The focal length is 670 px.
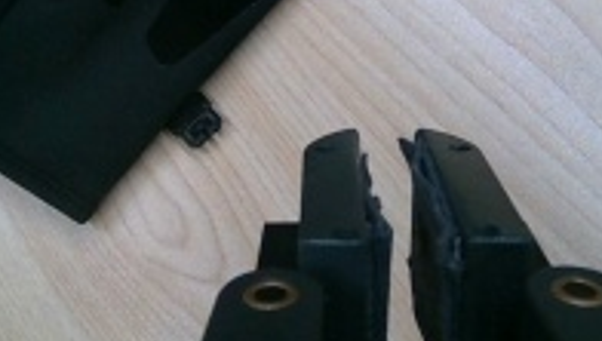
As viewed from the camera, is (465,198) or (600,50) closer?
(465,198)

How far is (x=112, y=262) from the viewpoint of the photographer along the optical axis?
18.0cm

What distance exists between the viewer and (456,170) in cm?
9.0

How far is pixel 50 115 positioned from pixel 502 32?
0.122 m

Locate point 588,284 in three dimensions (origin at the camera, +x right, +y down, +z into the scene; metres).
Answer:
(0.031, 0.012, 0.071)

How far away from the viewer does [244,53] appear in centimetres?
18.8

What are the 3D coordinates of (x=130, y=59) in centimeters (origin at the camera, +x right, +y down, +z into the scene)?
(-4.5, -2.9, 17.8)

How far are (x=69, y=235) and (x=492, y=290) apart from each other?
0.137 m

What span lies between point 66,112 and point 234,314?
0.404 feet

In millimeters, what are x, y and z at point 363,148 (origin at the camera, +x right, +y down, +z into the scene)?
(17, -6, 175)

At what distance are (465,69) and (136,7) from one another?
90mm

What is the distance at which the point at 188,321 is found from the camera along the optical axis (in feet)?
0.567

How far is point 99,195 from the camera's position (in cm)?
17.8

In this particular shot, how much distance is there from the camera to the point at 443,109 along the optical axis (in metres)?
0.176

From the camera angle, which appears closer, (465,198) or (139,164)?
(465,198)

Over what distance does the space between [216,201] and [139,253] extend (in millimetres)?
24

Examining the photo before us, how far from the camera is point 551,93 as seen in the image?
0.172 metres

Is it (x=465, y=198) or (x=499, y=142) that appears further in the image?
(x=499, y=142)

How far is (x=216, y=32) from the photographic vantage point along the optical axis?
0.184 metres

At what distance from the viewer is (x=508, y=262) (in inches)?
2.93
